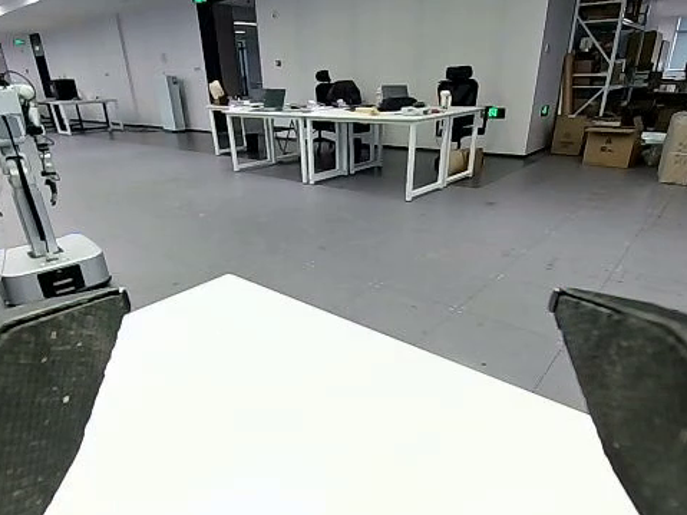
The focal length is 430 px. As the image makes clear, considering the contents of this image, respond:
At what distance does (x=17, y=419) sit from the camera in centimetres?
7.0

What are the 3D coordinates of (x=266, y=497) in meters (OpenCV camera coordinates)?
(-0.060, 0.187, 0.332)

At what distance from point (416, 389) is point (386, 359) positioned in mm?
58

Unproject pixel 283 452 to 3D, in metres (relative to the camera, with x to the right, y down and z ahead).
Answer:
(-0.052, 0.169, 0.371)

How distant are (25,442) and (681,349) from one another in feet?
0.35

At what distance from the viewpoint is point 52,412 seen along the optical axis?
0.253 ft

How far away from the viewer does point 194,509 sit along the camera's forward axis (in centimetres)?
32.4

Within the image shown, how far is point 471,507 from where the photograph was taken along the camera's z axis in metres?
0.31

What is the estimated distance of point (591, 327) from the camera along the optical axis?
0.09 metres

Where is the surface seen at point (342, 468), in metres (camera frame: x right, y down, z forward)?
(-0.001, 0.174, 0.352)

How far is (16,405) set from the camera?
0.227 ft

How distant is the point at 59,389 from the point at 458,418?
0.37 meters

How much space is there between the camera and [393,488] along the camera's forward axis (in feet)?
1.09

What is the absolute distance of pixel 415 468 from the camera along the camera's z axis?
0.35m

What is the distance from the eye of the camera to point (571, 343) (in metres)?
0.09

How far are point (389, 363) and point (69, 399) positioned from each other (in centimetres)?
41.1
